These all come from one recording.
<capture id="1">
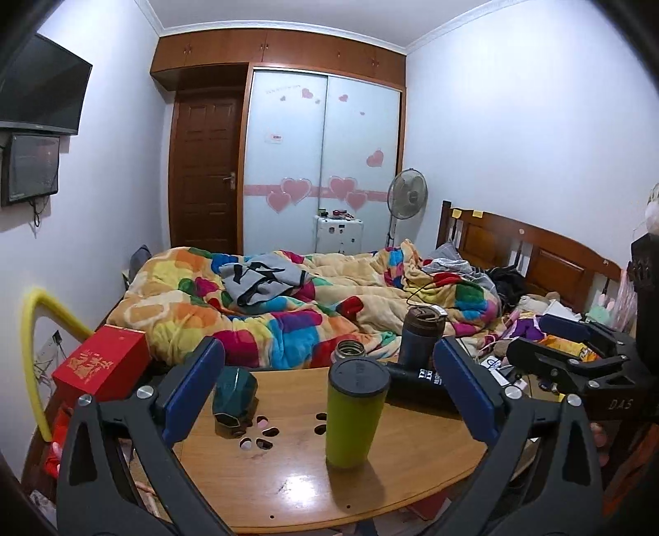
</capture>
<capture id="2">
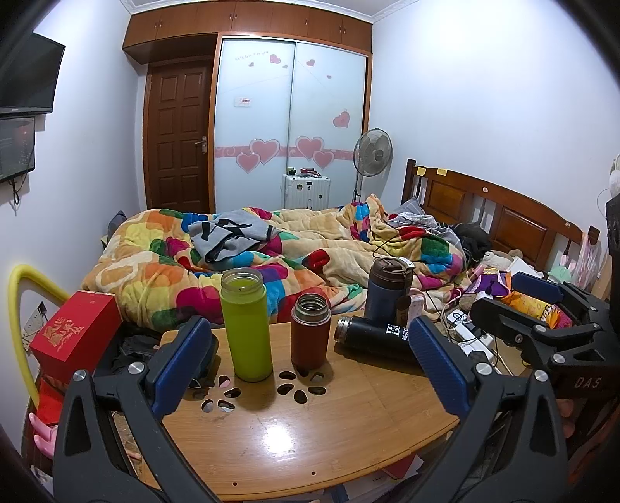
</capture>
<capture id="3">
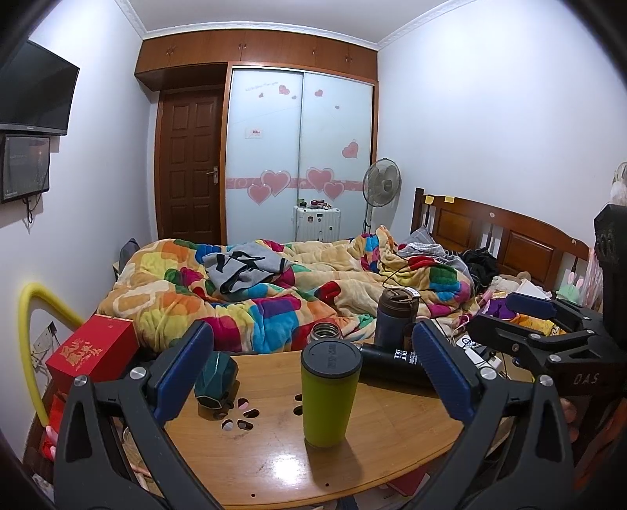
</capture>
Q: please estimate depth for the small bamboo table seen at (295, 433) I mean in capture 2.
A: Looking through the camera, the small bamboo table seen at (295, 433) is about 10 in away.
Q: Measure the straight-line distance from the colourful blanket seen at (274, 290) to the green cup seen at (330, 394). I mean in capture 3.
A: The straight-line distance between the colourful blanket seen at (274, 290) and the green cup seen at (330, 394) is 26 in.
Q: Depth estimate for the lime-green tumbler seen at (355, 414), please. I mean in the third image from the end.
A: Measured from the camera, the lime-green tumbler seen at (355, 414) is 9 in away.
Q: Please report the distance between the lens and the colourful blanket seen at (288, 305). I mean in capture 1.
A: By my estimate, the colourful blanket seen at (288, 305) is 34 in from the camera.
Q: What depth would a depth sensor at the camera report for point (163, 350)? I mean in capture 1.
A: The distance between the camera and point (163, 350) comes out to 22 in.
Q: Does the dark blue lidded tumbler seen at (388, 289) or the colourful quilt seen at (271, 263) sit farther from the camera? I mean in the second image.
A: Given the dark blue lidded tumbler seen at (388, 289) and the colourful quilt seen at (271, 263), the farther one from the lens is the colourful quilt.
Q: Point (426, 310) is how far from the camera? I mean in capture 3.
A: The camera sees point (426, 310) at a depth of 34 in.
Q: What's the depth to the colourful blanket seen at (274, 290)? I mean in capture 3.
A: Measured from the camera, the colourful blanket seen at (274, 290) is 33 in away.
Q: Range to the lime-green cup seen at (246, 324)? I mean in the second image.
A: The photo places the lime-green cup seen at (246, 324) at a depth of 11 in.
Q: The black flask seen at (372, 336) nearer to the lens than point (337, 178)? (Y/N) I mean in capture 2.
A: Y
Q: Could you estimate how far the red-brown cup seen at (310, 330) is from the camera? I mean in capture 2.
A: The photo places the red-brown cup seen at (310, 330) at a depth of 13 in.
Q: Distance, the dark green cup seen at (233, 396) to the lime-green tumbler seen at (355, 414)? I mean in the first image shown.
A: Going straight from the dark green cup seen at (233, 396) to the lime-green tumbler seen at (355, 414) covers 8 in.
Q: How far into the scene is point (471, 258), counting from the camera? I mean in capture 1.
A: The scene depth at point (471, 258) is 61 in.
